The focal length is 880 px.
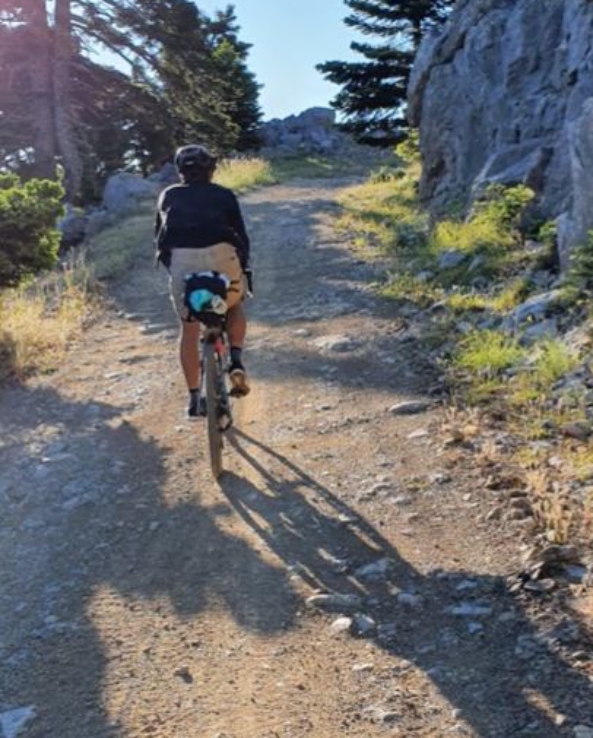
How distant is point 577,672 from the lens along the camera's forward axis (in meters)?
3.73

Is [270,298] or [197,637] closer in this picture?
[197,637]

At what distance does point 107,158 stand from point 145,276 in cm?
2121

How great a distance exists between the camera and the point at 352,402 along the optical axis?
7.88 metres

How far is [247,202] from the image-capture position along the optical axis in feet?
78.3

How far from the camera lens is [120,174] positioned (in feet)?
95.6

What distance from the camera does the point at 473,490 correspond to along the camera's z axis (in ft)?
18.8

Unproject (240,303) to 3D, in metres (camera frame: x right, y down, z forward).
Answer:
(-0.44, -0.50, 6.93)

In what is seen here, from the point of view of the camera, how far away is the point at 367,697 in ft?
12.1

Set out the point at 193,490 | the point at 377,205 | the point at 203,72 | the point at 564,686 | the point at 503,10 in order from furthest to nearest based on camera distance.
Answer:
the point at 203,72
the point at 377,205
the point at 503,10
the point at 193,490
the point at 564,686

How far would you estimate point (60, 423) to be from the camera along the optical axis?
8269 mm

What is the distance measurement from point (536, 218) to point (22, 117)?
19236 mm

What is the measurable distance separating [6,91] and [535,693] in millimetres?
25835

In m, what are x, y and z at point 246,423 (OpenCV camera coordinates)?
(-0.44, 0.47, 7.63)

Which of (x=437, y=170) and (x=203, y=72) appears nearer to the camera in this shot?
(x=437, y=170)

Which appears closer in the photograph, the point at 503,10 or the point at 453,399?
the point at 453,399

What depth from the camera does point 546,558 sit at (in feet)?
15.2

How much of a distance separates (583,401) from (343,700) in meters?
3.68

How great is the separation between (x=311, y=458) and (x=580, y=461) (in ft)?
6.53

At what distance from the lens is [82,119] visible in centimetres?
3114

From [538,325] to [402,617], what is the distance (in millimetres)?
4618

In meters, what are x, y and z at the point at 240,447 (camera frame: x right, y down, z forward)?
(-0.45, 0.64, 7.06)

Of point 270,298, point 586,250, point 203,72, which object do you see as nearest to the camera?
point 586,250
